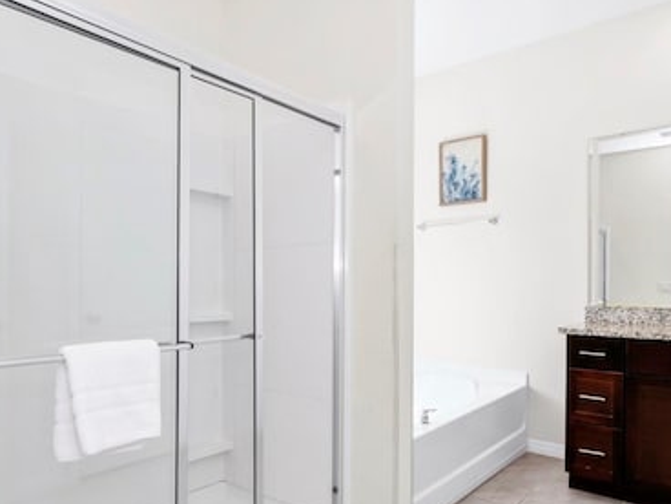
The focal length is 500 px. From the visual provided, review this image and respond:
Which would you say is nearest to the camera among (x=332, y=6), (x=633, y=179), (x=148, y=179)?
(x=148, y=179)

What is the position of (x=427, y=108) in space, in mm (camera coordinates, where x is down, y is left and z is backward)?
(-1070, -724, -3817)

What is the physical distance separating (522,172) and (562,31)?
0.89 m

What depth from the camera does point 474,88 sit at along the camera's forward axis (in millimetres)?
3526

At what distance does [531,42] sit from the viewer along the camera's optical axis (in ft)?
10.6

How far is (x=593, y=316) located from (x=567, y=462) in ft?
2.96

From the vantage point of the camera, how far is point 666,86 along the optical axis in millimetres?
2653

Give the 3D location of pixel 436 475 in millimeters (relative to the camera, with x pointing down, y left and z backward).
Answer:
(1094, -500, -2323)

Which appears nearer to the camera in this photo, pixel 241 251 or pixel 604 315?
pixel 241 251

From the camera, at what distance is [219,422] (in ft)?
6.52

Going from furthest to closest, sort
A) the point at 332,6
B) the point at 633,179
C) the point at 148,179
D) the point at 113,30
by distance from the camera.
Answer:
the point at 633,179, the point at 332,6, the point at 148,179, the point at 113,30

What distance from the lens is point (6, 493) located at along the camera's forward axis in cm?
179

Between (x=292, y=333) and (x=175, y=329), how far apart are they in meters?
0.54

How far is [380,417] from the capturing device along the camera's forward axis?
6.45ft

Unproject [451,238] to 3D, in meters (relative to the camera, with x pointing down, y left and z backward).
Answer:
(-0.09, -0.87, -3.60)

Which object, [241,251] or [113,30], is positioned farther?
[241,251]

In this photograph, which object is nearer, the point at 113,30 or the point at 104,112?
the point at 113,30

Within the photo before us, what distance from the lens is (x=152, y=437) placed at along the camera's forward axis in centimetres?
152

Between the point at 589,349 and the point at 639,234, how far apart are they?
2.75 ft

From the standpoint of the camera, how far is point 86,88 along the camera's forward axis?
181 centimetres

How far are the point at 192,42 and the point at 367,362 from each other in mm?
1844

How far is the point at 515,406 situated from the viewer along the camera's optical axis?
9.76ft

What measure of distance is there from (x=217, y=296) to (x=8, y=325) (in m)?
0.62
